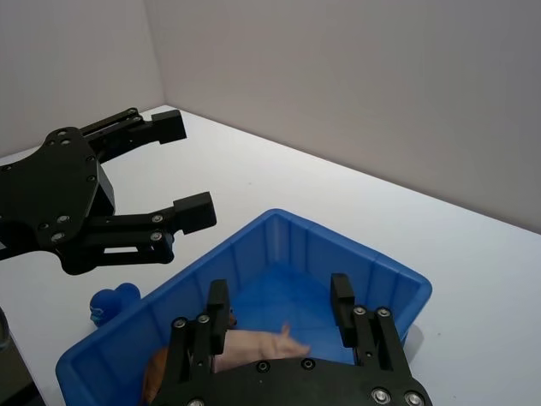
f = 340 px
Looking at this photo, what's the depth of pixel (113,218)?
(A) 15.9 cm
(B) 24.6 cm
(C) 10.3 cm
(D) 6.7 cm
A
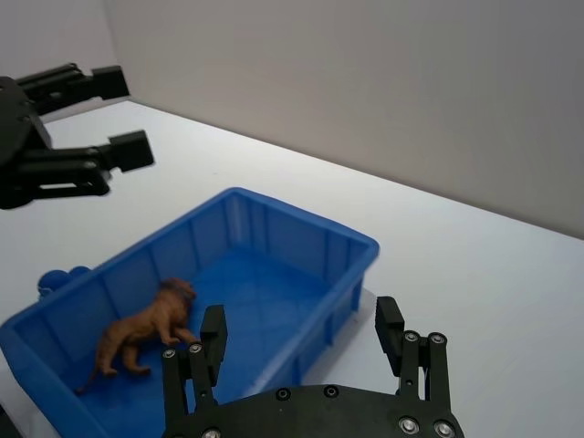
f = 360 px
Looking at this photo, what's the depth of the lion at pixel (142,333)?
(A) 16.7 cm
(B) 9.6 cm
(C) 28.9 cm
C
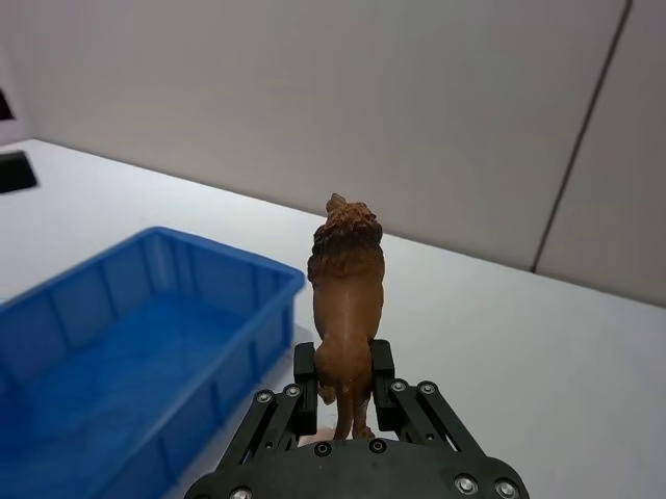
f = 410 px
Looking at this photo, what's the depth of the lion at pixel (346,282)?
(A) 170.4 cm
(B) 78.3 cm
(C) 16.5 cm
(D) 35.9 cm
C
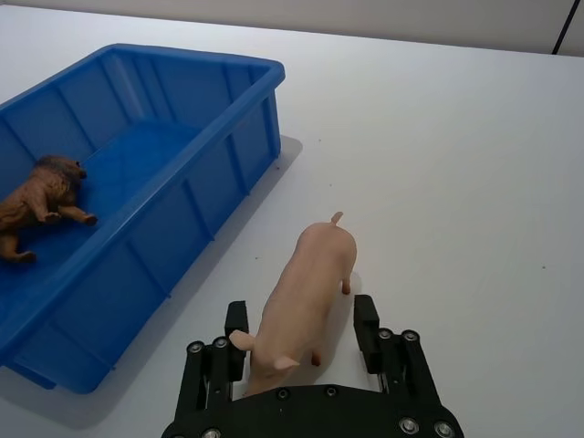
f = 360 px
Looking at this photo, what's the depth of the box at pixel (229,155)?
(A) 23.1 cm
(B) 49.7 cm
A
